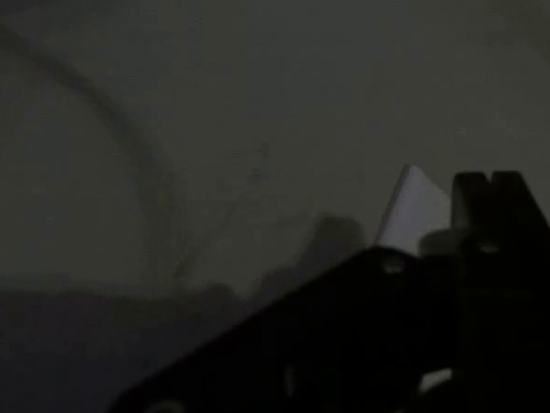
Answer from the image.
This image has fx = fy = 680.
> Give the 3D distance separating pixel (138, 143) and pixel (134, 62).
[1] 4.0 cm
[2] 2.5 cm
[2] 2.5 cm
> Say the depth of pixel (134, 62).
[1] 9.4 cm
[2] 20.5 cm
[2] 20.5 cm
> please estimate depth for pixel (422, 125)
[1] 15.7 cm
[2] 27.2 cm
[2] 27.2 cm
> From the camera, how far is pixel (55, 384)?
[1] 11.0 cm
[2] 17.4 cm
[2] 17.4 cm
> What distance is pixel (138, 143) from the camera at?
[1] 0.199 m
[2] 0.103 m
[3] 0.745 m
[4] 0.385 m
[1] 0.199 m
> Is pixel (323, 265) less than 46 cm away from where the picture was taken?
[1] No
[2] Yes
[2] Yes
